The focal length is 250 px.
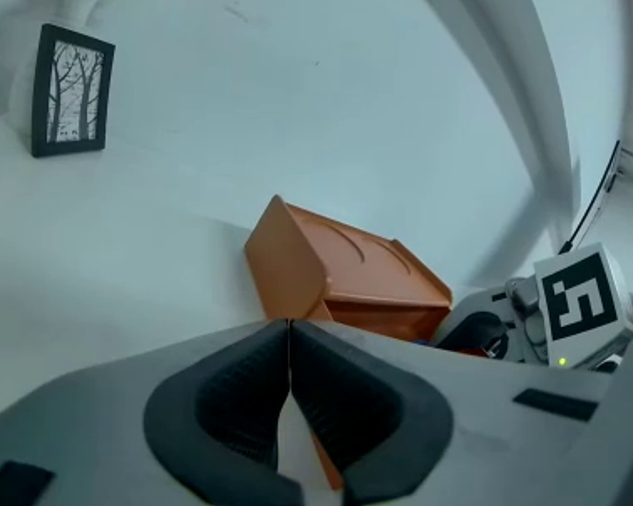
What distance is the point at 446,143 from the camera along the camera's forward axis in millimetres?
794

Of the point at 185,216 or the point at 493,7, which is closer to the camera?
the point at 185,216

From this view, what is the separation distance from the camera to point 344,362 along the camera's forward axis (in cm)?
7.9

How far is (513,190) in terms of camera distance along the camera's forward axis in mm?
1273

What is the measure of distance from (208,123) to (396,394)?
20.95 inches

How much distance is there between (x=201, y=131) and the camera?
44.0 centimetres

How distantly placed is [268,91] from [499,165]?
1170mm

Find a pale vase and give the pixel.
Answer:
(74, 9)

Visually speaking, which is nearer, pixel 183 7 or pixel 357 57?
pixel 183 7

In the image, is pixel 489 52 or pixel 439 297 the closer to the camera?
pixel 439 297

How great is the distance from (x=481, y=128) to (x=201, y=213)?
105.1cm

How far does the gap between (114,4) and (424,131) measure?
0.858m

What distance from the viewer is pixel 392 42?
1.618 feet

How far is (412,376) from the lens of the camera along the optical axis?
0.223 feet

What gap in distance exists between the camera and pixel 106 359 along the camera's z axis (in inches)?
5.71

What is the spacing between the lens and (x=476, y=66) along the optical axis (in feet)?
2.131

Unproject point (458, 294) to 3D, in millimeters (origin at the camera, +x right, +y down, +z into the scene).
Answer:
(1003, 316, 1737)

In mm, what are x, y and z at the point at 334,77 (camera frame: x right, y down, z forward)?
(49, -398, 493)
